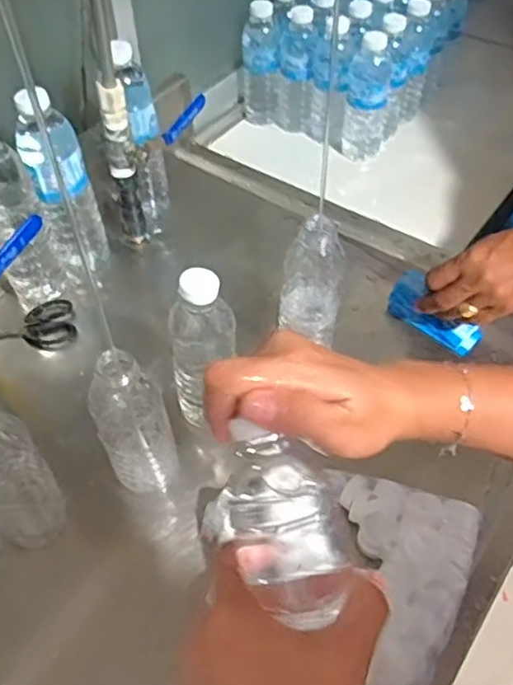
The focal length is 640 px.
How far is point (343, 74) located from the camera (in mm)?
897

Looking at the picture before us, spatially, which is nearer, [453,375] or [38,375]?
[453,375]

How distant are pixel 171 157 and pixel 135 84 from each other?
179 millimetres

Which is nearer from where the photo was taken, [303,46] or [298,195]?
[298,195]

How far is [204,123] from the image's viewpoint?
3.330ft

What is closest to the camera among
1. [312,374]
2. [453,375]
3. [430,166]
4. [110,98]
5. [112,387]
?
[312,374]

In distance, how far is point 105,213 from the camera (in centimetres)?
81.2

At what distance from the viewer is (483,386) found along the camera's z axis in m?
0.36

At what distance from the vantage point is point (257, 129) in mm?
1014

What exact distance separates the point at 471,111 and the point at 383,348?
53.6 cm

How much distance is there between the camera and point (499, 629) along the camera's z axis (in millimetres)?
1426

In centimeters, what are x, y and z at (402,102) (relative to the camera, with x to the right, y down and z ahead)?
(22.5, -36.9, 100.6)

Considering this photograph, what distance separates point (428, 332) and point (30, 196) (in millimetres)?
442

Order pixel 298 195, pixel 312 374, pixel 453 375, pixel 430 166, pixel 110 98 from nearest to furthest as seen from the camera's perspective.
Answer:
pixel 312 374
pixel 453 375
pixel 110 98
pixel 298 195
pixel 430 166

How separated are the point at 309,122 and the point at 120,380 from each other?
64.5 cm

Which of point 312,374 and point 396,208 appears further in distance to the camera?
point 396,208

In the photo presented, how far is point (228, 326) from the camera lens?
538 millimetres

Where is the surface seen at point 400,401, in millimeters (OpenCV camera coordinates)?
(77, 32, 345)

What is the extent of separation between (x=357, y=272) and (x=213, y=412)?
0.47 meters

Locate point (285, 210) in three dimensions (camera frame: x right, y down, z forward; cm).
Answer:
(3.8, -17.1, 84.4)

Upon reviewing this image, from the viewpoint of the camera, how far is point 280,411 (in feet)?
0.98

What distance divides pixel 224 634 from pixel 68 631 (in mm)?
342

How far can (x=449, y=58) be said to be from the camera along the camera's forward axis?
1070 mm
